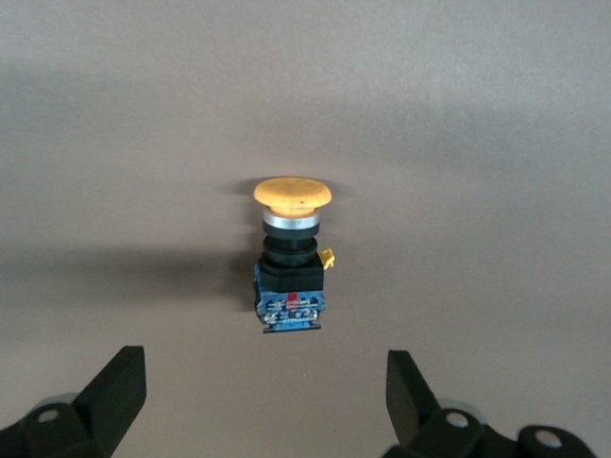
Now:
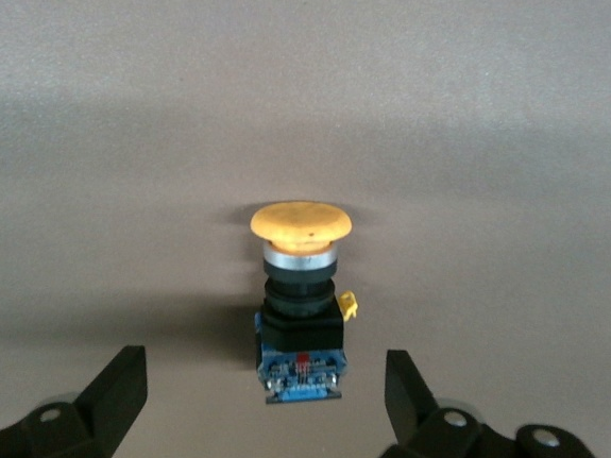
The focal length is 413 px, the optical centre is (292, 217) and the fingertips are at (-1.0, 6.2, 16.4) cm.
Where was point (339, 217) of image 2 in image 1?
[322, 189]
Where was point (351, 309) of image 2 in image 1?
[329, 261]
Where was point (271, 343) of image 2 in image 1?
[268, 286]
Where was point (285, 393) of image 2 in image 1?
[278, 325]
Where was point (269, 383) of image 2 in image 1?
[265, 317]
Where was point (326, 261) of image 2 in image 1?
[312, 223]
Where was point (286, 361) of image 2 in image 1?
[279, 300]
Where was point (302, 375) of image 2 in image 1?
[291, 311]
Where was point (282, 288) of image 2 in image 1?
[277, 243]
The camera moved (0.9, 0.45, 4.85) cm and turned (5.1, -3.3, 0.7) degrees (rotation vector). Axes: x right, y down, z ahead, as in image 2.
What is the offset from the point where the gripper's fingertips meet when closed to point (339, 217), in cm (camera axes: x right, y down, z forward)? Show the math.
Same point in image 1: (322, 189)
Lens distortion: small
Corrected for the turn = (322, 189) rotated by (-5.1, 3.3, -0.7) degrees = (346, 225)
Parallax in y = 225 − 217 = 8 px, too small to triangulate
Estimated depth ≈ 15.7 cm
Right of the camera = (x − centre x) × depth / focal length = (339 − 292) × 15.7 / 413 = 1.8 cm
Down from the camera = (y − centre y) × depth / focal length = (217 − 217) × 15.7 / 413 = 0.0 cm
Offset = (right, down, depth) − fingertips = (1.8, 0.0, 15.7) − (-1.0, 6.2, 16.4) = (2.8, -6.2, -0.7) cm
Is that point where the fingertips would close? no
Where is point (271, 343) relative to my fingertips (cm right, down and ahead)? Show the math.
Same point in image 1: (268, 286)
Lens distortion: small
Corrected for the turn = (268, 286) rotated by (-5.1, 3.3, -0.7) degrees = (293, 324)
Parallax in x = 293 − 271 = 22 px
Pixels from centre = 293 − 292 = 1 px
Depth = (focal length × move right − pixels from centre × move ahead) / parallax = (413 × 0.9 − 1 × 4.85) / 22 = (371.7 − 4.85) / 22 = 366.85 / 22 = 16.7 cm
Right of the camera = (x − centre x) × depth / focal length = (271 − 292) × 16.7 / 413 = -0.8 cm
Down from the camera = (y − centre y) × depth / focal length = (343 − 217) × 16.7 / 413 = 5.1 cm
Offset = (right, down, depth) − fingertips = (-0.8, 5.1, 16.7) − (-1.0, 6.2, 16.4) = (0.2, -1.1, 0.3) cm
Is that point where the fingertips would close? maybe
